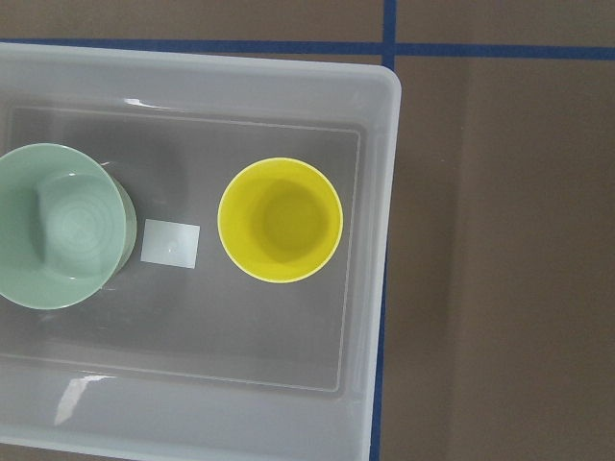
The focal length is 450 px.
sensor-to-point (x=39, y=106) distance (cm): 36.5
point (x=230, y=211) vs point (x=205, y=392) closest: point (x=230, y=211)
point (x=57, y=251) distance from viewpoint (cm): 36.3
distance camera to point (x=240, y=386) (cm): 35.6
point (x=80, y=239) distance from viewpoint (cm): 36.2
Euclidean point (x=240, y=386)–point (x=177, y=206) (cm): 15.3
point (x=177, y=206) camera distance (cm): 36.1
